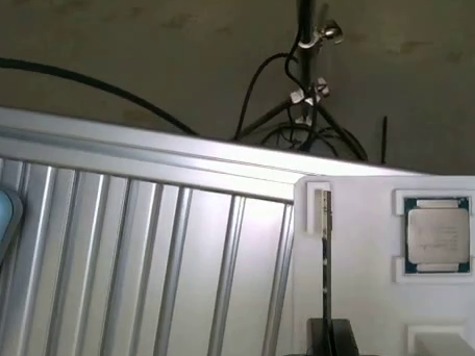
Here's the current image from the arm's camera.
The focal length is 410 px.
Q1. Hey, how wide's the processor chip, in mm?
A1. 43 mm

Q2. distance camera the processor chip
[mm]
A2. 280 mm

